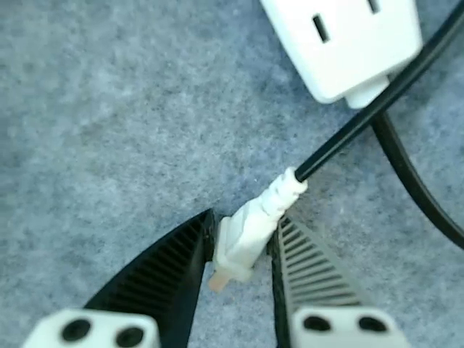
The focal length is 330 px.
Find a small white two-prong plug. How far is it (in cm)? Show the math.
Position in the image: (250, 228)
Edge pixels: (233, 215), (269, 239)
Apparent span = sqrt((269 - 233)^2 + (239 - 215)^2) = 43 px
Actual span ≈ 1.5 cm
Distance from the camera = focal length * actual span / apparent span = 330 * 1.5 / 43 = 11.5 cm
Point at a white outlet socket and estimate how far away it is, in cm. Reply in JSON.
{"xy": [349, 43], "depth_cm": 7.9}
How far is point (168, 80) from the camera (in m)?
0.101
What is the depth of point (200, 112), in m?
0.105
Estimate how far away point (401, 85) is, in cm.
8.3
